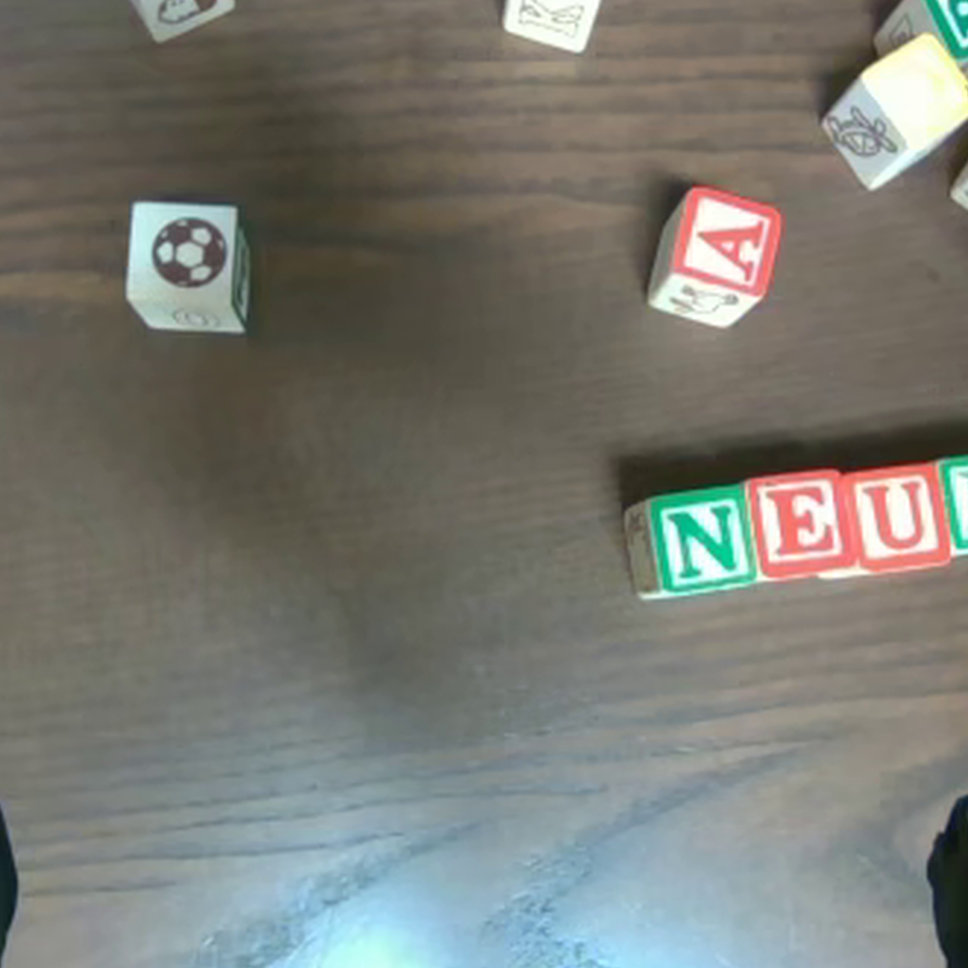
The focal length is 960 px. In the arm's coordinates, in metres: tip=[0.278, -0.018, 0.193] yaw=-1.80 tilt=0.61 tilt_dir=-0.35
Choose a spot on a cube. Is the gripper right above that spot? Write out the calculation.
Cube: pixel (910, 101)
Going straight down, the gripper lands at: (409, 722)
Offset right in the image: about 0.151 m
Offset up in the image: about 0.192 m
Image right, in the arm's axes = (cos(yaw), sin(yaw)) = (cos(-1.80), sin(-1.80)) = (-0.227, -0.974)
Image up, in the arm's axes = (-sin(yaw), cos(yaw)) = (0.974, -0.227)
Move = offset right * image right + offset up * image up = 0.151 * (-0.227, -0.974) + 0.192 * (0.974, -0.227) = (0.153, -0.191) m
Goal = tip + move = (0.278, -0.018) + (0.153, -0.191) = (0.431, -0.209) m
Length of the move = sqrt(0.153^2 + (-0.191)^2) = 0.245 m
Lined up (within 0.02 m)? 0.245 >= 0.02, so no
